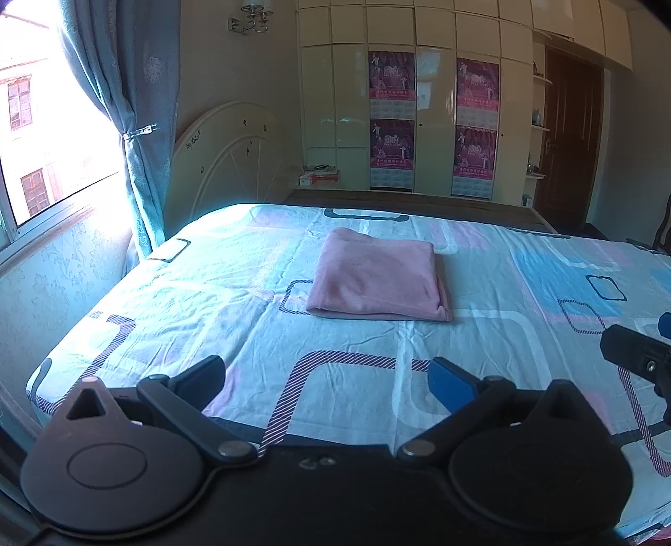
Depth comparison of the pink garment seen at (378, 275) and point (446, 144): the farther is point (446, 144).
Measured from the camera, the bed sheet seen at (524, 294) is 0.57 metres away.
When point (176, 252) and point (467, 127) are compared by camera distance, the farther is point (467, 127).
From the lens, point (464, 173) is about 2.55 metres away.
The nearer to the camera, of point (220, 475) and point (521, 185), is point (220, 475).
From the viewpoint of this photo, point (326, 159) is 2.76 metres away.
